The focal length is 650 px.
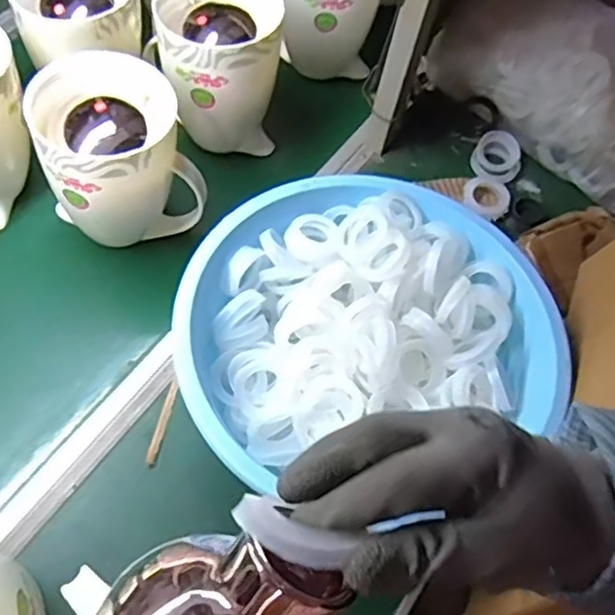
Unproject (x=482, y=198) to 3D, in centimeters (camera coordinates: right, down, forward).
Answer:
(24.2, -15.0, 92.8)

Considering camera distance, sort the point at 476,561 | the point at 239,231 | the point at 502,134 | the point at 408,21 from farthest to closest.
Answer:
the point at 502,134, the point at 408,21, the point at 239,231, the point at 476,561

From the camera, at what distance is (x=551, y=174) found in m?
0.952

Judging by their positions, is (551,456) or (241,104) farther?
(241,104)

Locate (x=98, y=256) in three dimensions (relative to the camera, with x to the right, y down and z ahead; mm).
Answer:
(-262, -63, 799)

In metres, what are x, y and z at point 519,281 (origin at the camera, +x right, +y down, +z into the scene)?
(0.217, -0.026, 0.686)

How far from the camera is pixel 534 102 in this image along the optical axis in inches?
35.72

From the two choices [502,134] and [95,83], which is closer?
[95,83]

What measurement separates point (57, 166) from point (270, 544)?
0.503m

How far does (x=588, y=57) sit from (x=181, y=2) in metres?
0.526

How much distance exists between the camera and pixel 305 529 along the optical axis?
267 mm

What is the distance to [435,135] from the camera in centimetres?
96.0

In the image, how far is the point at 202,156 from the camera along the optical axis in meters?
0.924

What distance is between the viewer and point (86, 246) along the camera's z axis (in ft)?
2.629

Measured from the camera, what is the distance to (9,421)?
70.2 cm

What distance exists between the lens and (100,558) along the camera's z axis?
0.602 meters

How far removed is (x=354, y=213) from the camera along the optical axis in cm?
70.4

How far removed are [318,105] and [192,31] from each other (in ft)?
0.949

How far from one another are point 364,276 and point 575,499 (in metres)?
0.412

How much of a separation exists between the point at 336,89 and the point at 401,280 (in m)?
0.481

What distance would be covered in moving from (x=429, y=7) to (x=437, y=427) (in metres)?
0.614

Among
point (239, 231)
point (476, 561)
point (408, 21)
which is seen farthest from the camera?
point (408, 21)

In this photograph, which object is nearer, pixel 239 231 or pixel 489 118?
pixel 239 231
